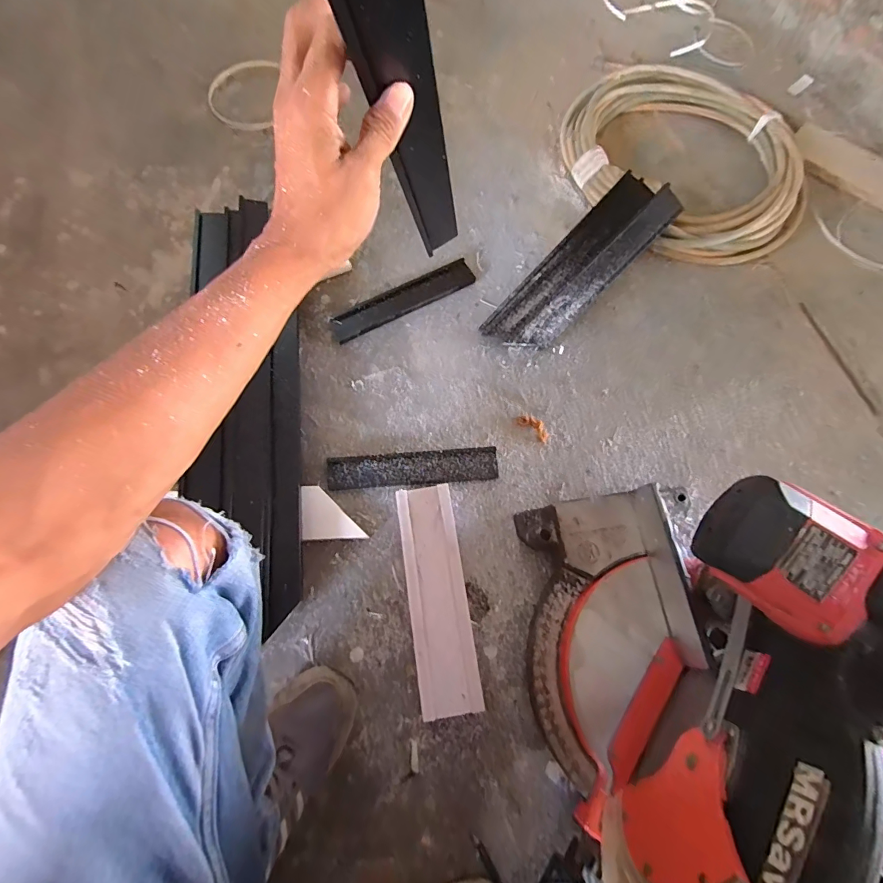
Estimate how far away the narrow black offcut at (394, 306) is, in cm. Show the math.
Edge pixels: (332, 333), (470, 269)
True size ≈ 25.8 cm
Apparent size = √((470 − 332)² + (333 − 269)²) = 152 px
Focal length ≈ 430 px
Distance = focal length × true size / apparent size = 430 × 25.8 / 152 = 73.0 cm
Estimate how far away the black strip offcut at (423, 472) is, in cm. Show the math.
Edge pixels: (326, 475), (498, 464)
True size ≈ 25.6 cm
Apparent size = √((498 − 326)² + (475 − 464)²) = 172 px
Distance = focal length × true size / apparent size = 430 × 25.6 / 172 = 64.0 cm
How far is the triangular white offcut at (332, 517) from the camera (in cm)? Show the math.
Edge pixels: (300, 536), (369, 536)
True size ≈ 9.7 cm
Apparent size = 369 − 300 = 69 px
Distance = focal length × true size / apparent size = 430 × 9.7 / 69 = 60.4 cm
